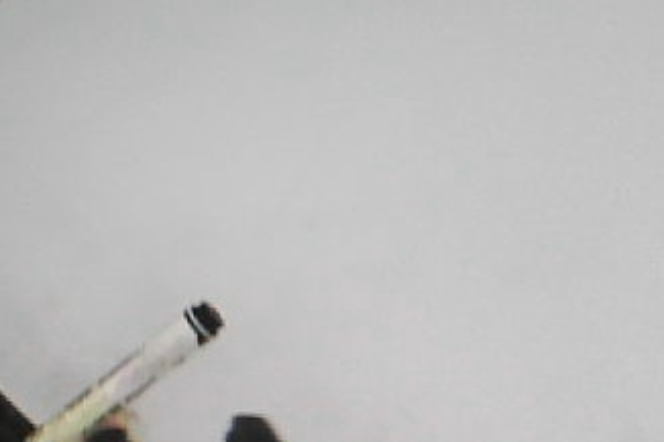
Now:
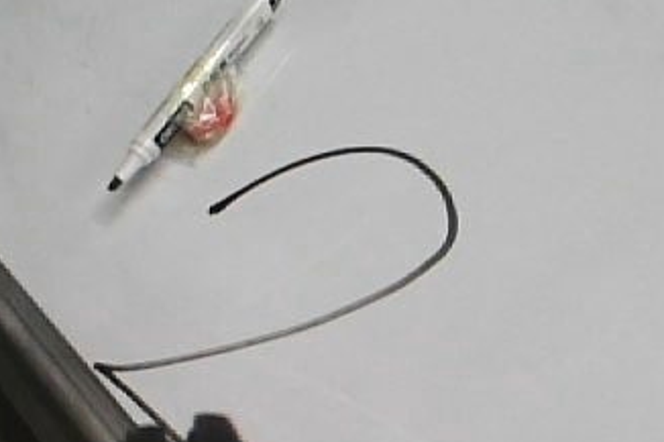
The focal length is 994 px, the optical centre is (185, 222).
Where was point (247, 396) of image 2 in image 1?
out of view
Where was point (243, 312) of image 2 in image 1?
out of view
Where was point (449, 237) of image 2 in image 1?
out of view
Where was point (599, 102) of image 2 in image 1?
out of view
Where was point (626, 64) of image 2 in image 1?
out of view
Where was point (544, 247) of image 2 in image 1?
out of view
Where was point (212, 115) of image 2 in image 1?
out of view
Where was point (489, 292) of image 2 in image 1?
out of view
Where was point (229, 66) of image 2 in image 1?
out of view
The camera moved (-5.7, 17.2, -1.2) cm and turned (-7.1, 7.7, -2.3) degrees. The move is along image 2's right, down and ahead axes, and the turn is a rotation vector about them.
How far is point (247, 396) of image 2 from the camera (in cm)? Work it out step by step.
Same point in image 1: out of view, so can't triangulate
Depth ≈ 41.2 cm
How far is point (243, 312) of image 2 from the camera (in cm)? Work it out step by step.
Same point in image 1: out of view, so can't triangulate
Depth ≈ 43.3 cm
